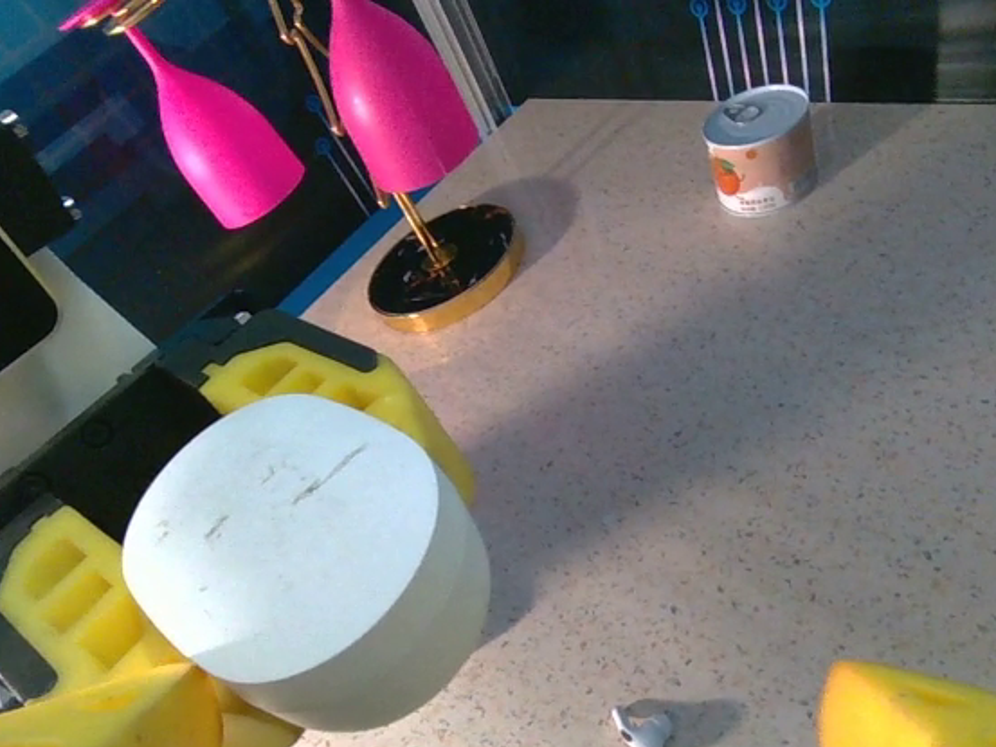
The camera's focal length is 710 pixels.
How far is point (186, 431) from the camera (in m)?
0.16
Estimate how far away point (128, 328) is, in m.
0.17
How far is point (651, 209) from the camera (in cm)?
60.0
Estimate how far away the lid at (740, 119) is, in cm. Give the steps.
Real size ≈ 7.3 cm
Edges: (703, 129), (807, 103)
Apparent size = sqrt((807 - 703)^2 + (129 - 103)^2) = 107 px
Distance = focal length * real size / apparent size = 710 * 7.3 / 107 = 48.4 cm
